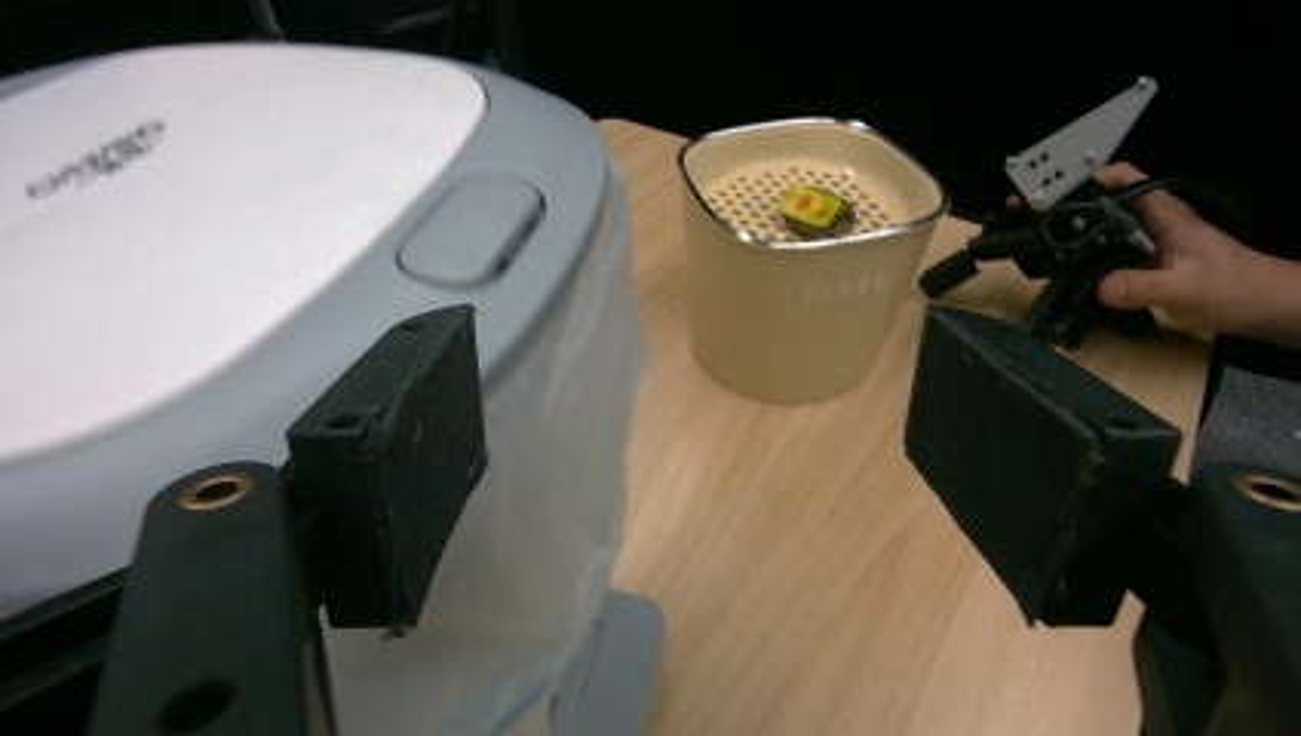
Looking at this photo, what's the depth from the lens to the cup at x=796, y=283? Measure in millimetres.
363mm.
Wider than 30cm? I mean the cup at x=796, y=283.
No.
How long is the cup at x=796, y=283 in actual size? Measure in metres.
0.19m.
